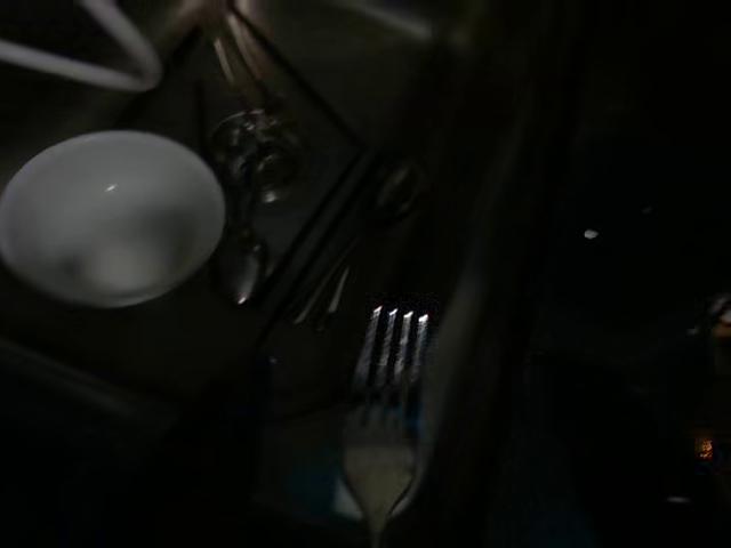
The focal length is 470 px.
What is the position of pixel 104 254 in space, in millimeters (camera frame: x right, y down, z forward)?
(-205, -17, 350)

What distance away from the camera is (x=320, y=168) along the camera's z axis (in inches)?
17.60

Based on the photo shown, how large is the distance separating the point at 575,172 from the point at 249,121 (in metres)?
0.342

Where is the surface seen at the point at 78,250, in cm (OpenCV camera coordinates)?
(-22.2, -1.9, 34.4)

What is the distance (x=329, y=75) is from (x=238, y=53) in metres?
0.098

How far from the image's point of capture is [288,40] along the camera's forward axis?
500mm

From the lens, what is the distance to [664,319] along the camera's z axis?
17.4cm

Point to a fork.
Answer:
[388,377]

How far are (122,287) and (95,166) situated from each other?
0.329 feet

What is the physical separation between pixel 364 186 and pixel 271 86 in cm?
15.1

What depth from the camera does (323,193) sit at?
43.6 cm

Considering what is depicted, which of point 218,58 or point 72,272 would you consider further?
point 218,58

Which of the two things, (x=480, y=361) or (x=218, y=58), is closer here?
(x=480, y=361)

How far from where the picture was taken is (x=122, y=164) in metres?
0.366

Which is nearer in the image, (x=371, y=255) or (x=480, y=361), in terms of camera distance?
(x=480, y=361)

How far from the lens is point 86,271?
1.116 ft

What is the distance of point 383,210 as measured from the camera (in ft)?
1.420

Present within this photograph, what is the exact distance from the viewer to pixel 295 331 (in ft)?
1.238
